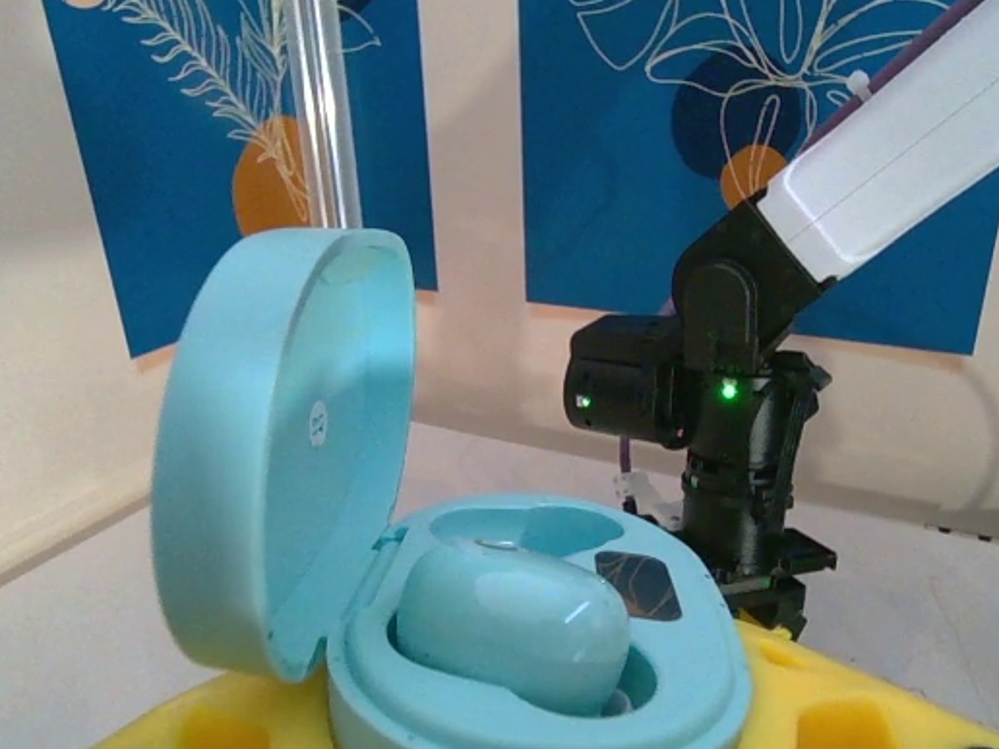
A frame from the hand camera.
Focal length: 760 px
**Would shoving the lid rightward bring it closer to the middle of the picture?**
yes

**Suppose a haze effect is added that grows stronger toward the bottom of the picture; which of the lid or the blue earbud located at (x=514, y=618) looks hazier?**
the blue earbud

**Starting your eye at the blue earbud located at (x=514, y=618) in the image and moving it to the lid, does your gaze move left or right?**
left

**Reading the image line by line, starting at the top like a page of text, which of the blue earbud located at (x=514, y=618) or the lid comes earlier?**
the lid

